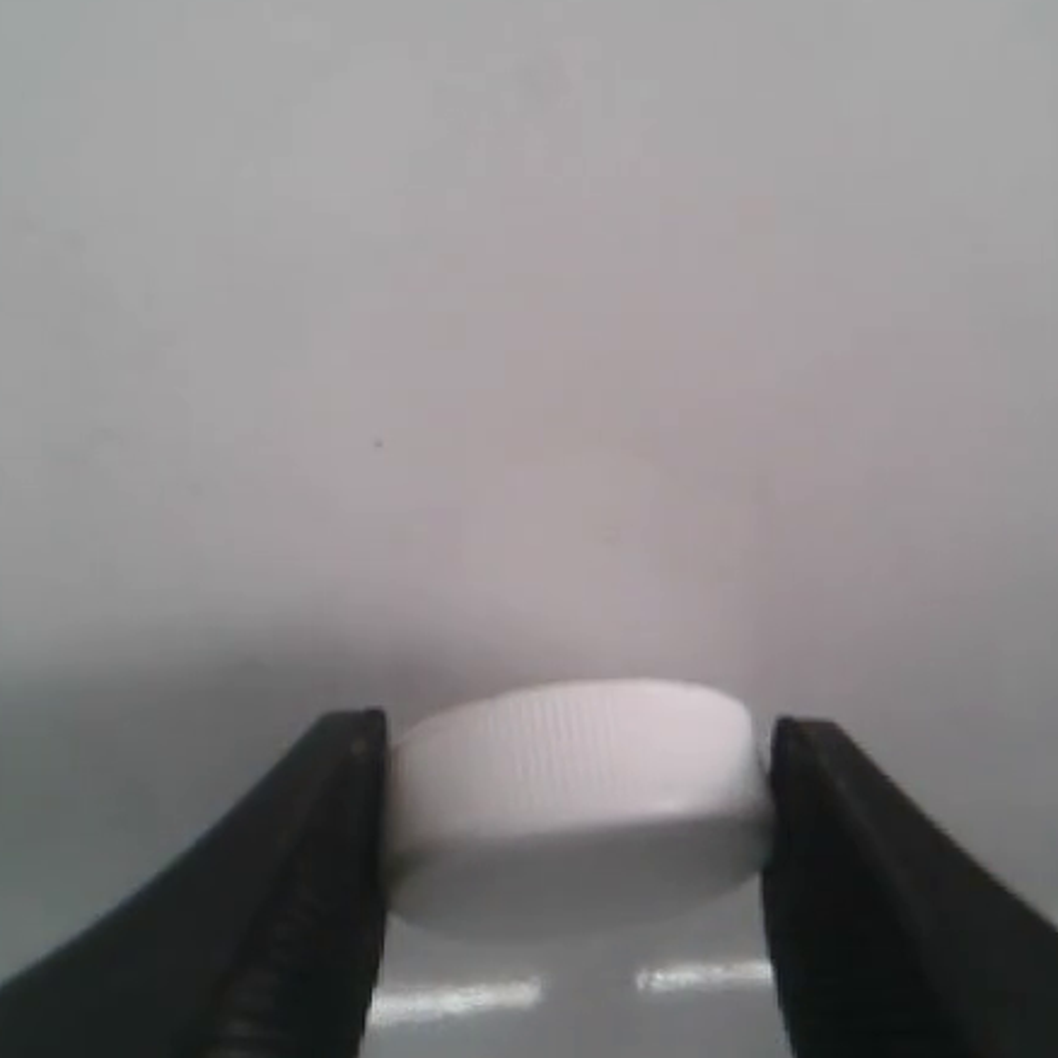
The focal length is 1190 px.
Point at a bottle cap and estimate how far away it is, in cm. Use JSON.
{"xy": [578, 805], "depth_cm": 9.7}
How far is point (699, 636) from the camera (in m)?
0.130
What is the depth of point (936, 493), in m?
0.119
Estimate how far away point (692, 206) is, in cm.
10.8
